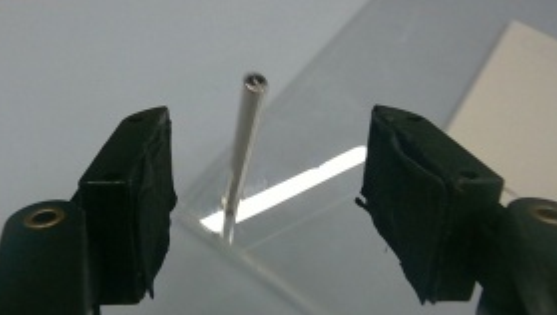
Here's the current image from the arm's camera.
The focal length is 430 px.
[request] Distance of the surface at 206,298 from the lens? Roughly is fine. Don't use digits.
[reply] fourteen centimetres
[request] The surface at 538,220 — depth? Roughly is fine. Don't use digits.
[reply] seven centimetres
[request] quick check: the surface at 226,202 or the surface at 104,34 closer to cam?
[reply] the surface at 226,202
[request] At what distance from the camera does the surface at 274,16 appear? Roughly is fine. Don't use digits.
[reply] twenty-three centimetres
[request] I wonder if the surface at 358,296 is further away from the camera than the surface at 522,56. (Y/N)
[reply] N
